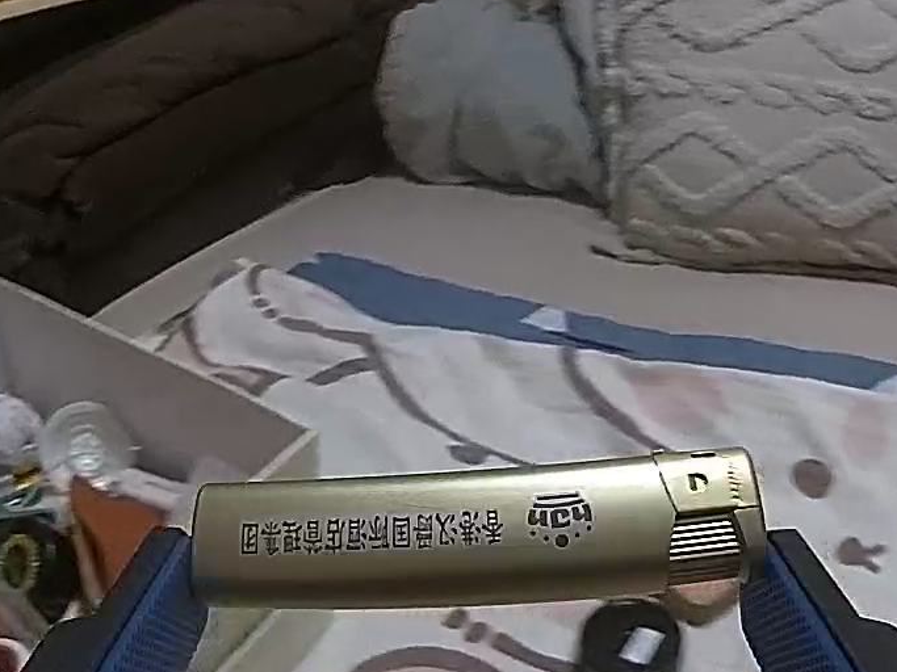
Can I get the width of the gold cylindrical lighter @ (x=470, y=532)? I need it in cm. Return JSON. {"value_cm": 1.9}
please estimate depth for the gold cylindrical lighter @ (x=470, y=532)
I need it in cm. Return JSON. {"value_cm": 10.6}
